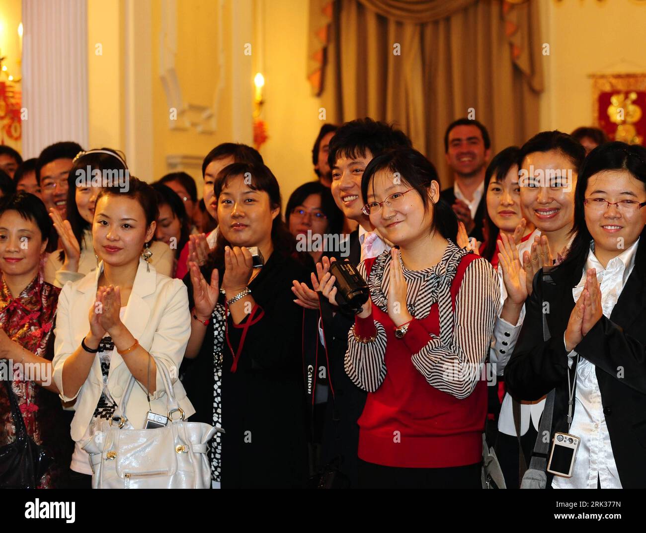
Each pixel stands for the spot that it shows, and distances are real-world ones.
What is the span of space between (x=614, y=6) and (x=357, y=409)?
557 centimetres

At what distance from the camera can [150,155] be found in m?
4.81

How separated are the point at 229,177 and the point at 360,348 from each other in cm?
94

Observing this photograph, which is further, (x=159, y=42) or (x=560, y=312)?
(x=159, y=42)

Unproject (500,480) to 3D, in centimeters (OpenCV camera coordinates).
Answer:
(51, 62, 236)

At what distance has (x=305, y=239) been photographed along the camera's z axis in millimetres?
3545

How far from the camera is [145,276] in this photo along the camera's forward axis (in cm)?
275

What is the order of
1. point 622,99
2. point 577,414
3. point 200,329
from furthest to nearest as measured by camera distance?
point 622,99
point 200,329
point 577,414

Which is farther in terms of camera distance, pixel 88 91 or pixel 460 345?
pixel 88 91

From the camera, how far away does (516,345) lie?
2.33 meters

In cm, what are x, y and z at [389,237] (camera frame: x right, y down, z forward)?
(19, -8, 237)

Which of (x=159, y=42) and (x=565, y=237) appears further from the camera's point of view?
(x=159, y=42)

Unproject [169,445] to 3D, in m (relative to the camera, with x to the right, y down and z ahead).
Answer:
(-0.45, 0.52, 2.38)

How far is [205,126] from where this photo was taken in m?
5.45

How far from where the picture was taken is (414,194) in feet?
7.80

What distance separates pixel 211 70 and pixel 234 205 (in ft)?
9.31

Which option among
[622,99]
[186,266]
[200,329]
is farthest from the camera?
[622,99]

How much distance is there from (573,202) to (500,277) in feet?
1.14

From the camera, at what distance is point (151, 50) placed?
4797 mm

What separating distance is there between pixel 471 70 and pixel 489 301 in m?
5.25

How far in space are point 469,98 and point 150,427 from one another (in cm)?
535

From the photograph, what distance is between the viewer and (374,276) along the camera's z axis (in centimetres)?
249

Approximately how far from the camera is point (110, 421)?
8.21ft
